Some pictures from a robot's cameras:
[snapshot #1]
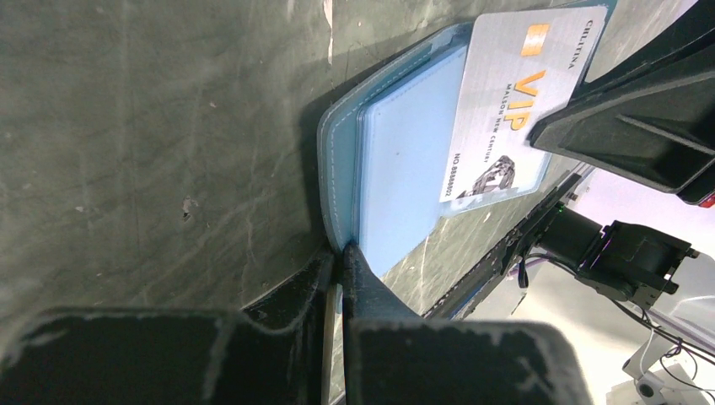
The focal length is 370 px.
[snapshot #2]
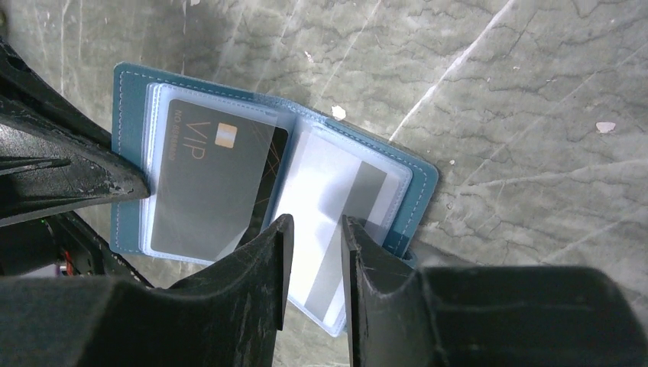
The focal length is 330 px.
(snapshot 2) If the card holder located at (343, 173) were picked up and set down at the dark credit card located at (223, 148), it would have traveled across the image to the left.
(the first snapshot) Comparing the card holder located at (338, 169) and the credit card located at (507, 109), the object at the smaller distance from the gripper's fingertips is the card holder.
